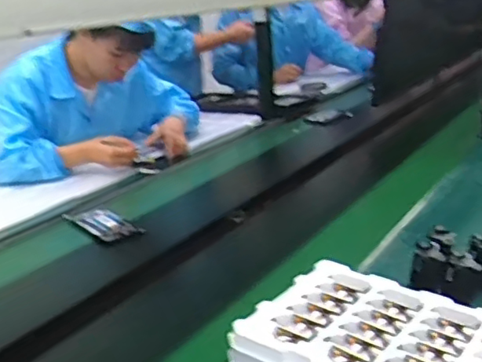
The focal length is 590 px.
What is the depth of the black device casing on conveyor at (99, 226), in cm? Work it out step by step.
Opposite edges: (63, 215), (144, 232)
Real size ~ 16.7 cm
Size in the image = sqrt((144 - 63)**2 + (232 - 215)**2) = 83 px
Distance = focal length * real size / size in the image = 590 * 16.7 / 83 = 118.7 cm
